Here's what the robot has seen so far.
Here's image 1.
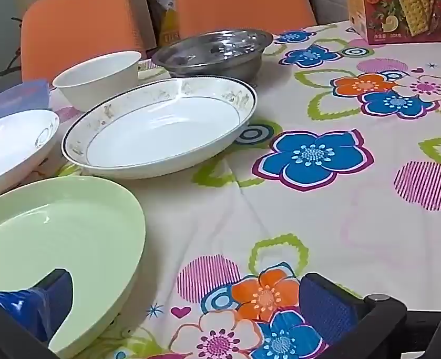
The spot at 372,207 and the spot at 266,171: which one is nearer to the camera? Depth-wise, of the spot at 372,207 and the spot at 266,171, the nearer is the spot at 372,207.
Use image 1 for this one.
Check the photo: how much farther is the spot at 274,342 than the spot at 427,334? The spot at 274,342 is more remote from the camera than the spot at 427,334 by 3.6 inches.
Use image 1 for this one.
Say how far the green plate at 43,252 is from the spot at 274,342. distance from the green plate at 43,252 to the spot at 274,342 is roughly 6.8 inches
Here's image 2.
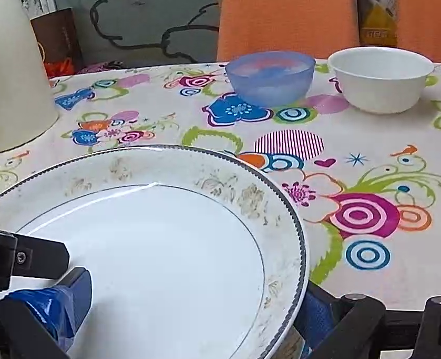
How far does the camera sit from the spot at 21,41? Along the camera's viewing axis, the spot at 21,41 is 16.0 inches out.
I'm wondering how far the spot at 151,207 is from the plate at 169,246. The estimated distance from the spot at 151,207 to the plate at 169,246 is 1.1 inches.
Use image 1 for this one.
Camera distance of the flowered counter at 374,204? The range from the camera to the flowered counter at 374,204 is 9.4 inches.
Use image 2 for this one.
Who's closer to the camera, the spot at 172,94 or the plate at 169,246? Looking at the spot at 172,94 and the plate at 169,246, the camera sits closer to the plate at 169,246.
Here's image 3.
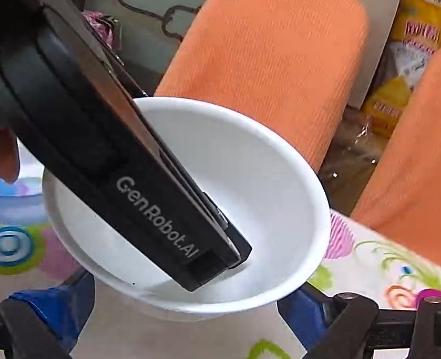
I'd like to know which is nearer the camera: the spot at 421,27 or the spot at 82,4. For the spot at 421,27 versus the spot at 82,4, closer to the camera is the spot at 421,27.
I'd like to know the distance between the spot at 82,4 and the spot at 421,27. From the spot at 82,4 to the spot at 421,27 it is 52.4 inches.
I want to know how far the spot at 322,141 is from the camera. The spot at 322,141 has a depth from the camera of 27.0 inches.
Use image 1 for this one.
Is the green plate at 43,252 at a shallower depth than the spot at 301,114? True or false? true
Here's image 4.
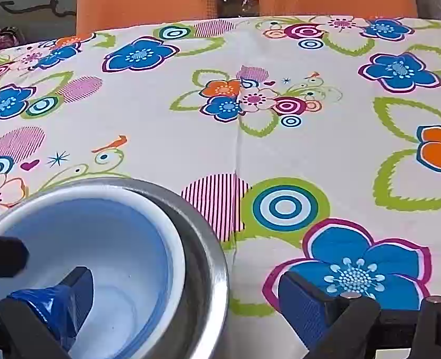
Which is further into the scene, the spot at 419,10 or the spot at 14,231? Ranking the spot at 419,10 and the spot at 14,231 by depth, the farther comes out as the spot at 419,10.
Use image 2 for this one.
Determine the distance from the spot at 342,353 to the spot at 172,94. Going straight from the spot at 342,353 to the spot at 172,94 covers 18.3 inches.
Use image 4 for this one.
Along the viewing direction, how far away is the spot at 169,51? The camera is separated from the spot at 169,51 by 17.0 inches.
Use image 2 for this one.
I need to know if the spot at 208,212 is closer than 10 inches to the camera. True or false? true
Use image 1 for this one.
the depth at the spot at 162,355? Looking through the camera, the spot at 162,355 is about 6.9 inches away.
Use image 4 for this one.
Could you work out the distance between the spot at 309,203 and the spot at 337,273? Taking depth into account, the spot at 309,203 and the spot at 337,273 are 2.1 inches apart.
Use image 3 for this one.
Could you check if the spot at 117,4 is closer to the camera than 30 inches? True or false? false
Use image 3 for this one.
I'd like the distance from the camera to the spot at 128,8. Looking through the camera, the spot at 128,8 is about 57.6 inches away.
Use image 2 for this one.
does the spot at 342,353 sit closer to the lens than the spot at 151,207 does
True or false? true
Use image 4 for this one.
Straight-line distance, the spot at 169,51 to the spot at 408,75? Taking depth into account, the spot at 169,51 and the spot at 408,75 are 10.3 inches apart.
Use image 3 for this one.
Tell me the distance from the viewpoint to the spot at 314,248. The range from the camera to the spot at 314,248 is 4.5 inches.
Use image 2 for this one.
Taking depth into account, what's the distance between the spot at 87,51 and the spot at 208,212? A string stretched from the spot at 87,51 to the spot at 208,212 would measure 70.4 inches.
